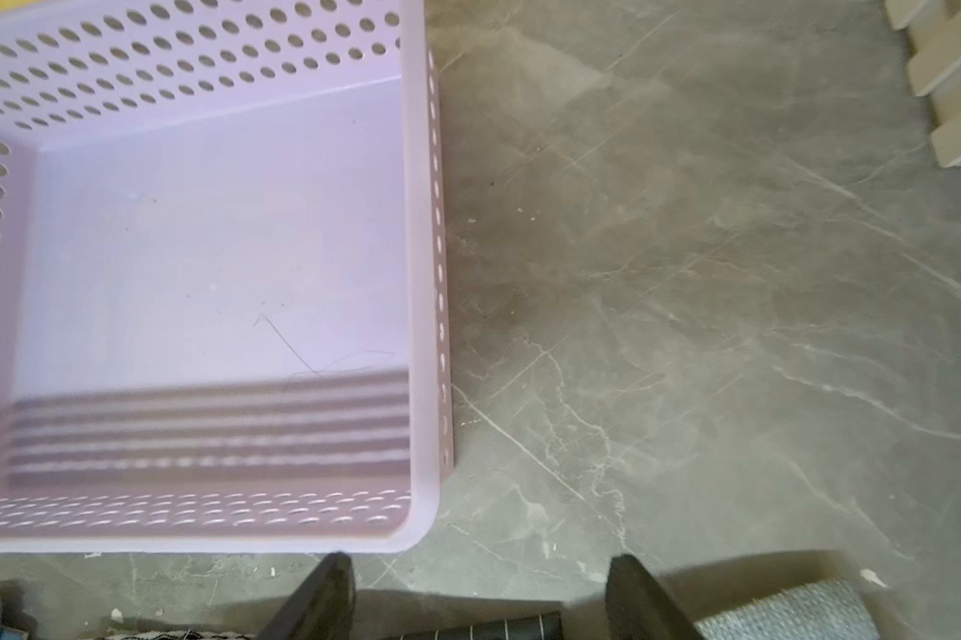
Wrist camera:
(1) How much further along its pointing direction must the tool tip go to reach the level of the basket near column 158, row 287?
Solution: 7.9 inches
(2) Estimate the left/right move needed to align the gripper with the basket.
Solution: left 8.4 inches
